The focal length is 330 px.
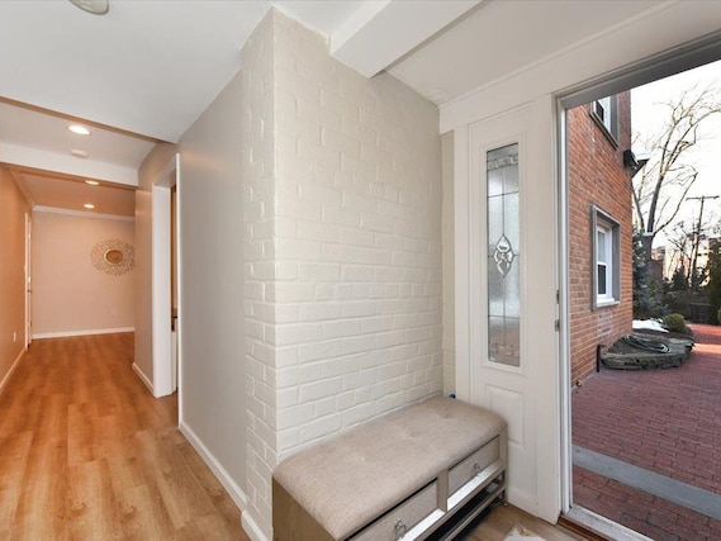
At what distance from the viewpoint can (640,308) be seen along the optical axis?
330cm

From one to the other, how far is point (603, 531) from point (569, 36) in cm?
232

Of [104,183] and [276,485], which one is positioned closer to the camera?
[276,485]

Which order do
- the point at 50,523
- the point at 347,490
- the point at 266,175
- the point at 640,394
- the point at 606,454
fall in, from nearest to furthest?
the point at 347,490 < the point at 266,175 < the point at 50,523 < the point at 606,454 < the point at 640,394

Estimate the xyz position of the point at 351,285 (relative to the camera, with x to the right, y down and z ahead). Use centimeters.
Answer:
(-4, 8, 165)

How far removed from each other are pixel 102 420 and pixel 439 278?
10.4 ft

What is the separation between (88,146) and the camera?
3308 mm

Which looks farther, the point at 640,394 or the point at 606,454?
the point at 640,394

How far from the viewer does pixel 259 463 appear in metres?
1.54

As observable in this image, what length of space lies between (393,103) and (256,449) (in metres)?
1.93

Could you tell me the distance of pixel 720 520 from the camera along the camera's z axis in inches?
61.2

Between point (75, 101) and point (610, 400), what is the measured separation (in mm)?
4837

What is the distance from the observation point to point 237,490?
1843 mm

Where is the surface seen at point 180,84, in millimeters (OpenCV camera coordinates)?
(-1038, -1081, 1973)

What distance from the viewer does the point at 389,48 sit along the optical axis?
4.94 feet

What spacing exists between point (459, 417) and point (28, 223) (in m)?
7.39

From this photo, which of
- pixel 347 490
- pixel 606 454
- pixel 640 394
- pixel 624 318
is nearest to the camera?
pixel 347 490

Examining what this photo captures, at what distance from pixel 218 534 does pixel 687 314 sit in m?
3.62

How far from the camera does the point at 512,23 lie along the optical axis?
141 cm

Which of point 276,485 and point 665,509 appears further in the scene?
point 665,509

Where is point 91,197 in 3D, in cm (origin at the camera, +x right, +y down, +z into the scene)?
(-440, -121, 567)

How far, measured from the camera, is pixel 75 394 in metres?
3.61

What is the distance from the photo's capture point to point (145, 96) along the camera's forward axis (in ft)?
6.96
